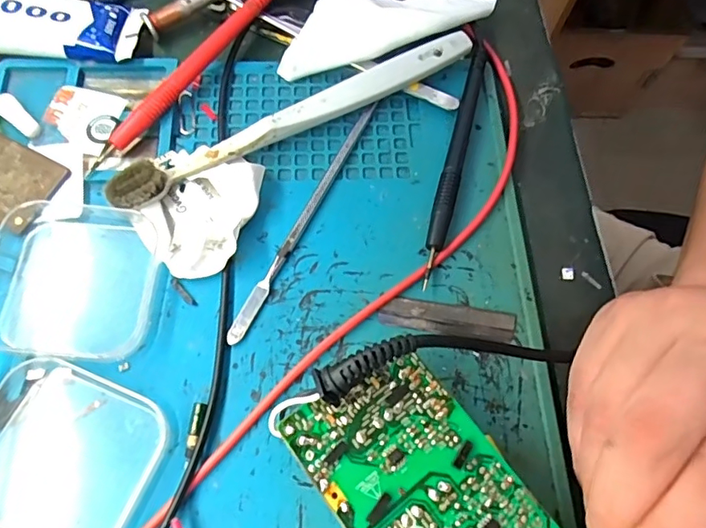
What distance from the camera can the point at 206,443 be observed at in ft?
0.65

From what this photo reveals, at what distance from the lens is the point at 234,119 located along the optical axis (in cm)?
25.1

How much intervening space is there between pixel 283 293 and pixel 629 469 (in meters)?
0.14

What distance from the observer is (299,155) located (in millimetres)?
246

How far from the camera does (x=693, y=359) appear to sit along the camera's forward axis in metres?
0.16

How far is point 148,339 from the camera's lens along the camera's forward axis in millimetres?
210

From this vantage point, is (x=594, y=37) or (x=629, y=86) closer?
(x=594, y=37)

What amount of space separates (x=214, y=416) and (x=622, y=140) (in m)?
1.28

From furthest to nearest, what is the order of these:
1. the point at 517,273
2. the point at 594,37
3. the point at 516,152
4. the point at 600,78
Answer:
1. the point at 600,78
2. the point at 594,37
3. the point at 516,152
4. the point at 517,273

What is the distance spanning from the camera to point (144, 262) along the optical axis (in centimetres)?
22.0

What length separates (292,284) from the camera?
222 mm

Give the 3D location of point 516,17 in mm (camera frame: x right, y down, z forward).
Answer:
(90, -136, 286)

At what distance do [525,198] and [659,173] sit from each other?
1195 millimetres

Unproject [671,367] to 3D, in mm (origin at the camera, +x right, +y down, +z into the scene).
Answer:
(97, 32, 160)

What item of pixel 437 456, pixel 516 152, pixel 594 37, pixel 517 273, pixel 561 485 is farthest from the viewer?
pixel 594 37

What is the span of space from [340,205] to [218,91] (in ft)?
0.29

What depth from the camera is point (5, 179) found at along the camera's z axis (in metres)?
0.22

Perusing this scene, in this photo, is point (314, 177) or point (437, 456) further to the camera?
point (314, 177)

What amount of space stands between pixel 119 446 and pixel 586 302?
0.20 meters

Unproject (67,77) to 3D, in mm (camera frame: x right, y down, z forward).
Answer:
(-142, -92, 252)

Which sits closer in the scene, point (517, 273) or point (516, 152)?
point (517, 273)

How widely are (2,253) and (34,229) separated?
0.02m

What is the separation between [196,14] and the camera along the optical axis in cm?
26.8
